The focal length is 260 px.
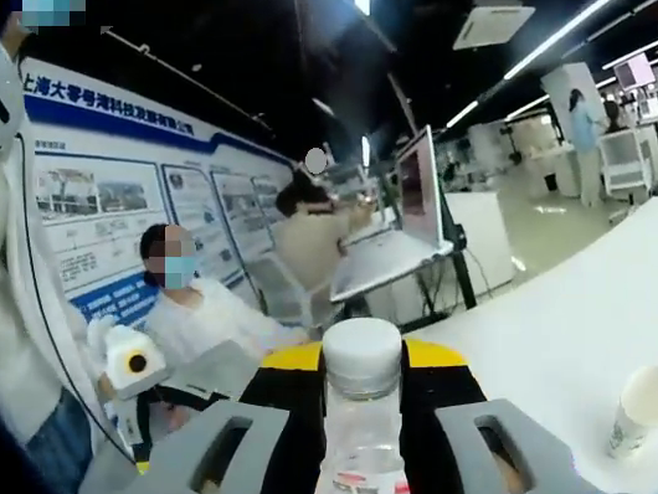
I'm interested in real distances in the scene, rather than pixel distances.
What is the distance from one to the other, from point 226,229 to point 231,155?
118.3 cm

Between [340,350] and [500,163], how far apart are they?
537.0 centimetres

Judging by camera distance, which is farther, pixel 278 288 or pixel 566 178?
pixel 566 178

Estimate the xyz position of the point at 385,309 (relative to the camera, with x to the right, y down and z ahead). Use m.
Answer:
(0.414, 0.474, 1.899)

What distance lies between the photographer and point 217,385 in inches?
13.95

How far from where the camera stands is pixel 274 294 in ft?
5.45

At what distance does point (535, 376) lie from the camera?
0.24m

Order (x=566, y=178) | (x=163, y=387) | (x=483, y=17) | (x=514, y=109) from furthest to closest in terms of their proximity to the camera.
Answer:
(x=514, y=109) → (x=566, y=178) → (x=483, y=17) → (x=163, y=387)

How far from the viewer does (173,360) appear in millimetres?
667

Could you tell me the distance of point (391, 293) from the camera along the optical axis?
1845mm

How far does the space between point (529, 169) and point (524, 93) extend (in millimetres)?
1613

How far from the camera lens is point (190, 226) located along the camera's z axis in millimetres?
2062

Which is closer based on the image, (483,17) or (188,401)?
(188,401)

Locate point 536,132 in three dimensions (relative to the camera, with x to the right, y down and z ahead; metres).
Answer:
(3.797, -2.064, 3.359)

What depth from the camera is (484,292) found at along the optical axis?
1760 millimetres

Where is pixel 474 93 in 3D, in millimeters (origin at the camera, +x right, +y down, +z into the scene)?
(2792, -2970, 3889)

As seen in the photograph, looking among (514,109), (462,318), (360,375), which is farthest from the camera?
(514,109)

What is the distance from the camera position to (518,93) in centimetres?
347.2

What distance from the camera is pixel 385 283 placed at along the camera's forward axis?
499mm

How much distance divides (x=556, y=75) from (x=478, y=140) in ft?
7.27

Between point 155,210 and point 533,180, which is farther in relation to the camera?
point 533,180

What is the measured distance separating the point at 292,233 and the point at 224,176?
164.6 cm

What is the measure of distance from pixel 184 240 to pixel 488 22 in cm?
336.5
